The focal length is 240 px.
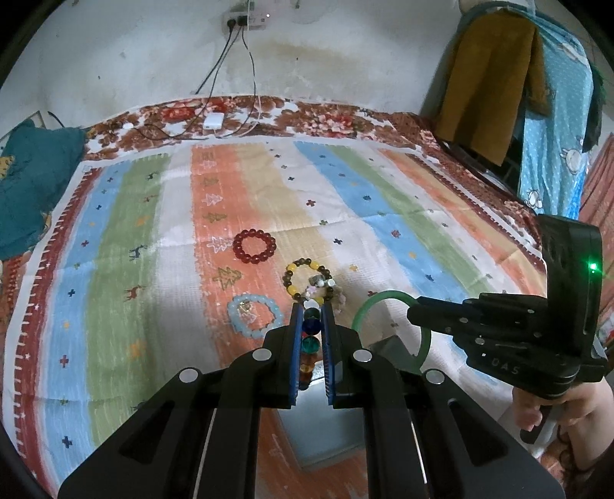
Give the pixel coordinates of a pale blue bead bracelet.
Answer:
(253, 319)

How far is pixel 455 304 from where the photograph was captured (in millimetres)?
163

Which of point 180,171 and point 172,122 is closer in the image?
point 180,171

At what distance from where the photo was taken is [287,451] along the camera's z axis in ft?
0.569

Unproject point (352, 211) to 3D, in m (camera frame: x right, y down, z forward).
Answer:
(0.085, -0.089, 0.485)

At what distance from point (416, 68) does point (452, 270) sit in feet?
4.048

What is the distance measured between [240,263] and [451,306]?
280 millimetres

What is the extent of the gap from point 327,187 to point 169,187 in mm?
362

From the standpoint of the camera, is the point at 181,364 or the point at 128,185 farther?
the point at 128,185

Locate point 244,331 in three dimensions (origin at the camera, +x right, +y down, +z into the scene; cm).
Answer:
(-8.0, 9.3, 26.4)

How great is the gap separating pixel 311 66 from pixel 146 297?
1.078 m

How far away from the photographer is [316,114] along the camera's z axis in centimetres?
87.3

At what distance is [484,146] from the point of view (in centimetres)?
82.4

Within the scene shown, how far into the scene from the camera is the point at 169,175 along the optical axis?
1.516 feet

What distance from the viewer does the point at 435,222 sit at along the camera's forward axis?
1.762ft

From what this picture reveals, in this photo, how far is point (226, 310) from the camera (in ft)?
0.913

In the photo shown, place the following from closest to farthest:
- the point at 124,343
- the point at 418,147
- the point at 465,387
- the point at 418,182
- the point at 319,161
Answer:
the point at 124,343
the point at 465,387
the point at 319,161
the point at 418,182
the point at 418,147

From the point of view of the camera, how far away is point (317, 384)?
23.0 cm
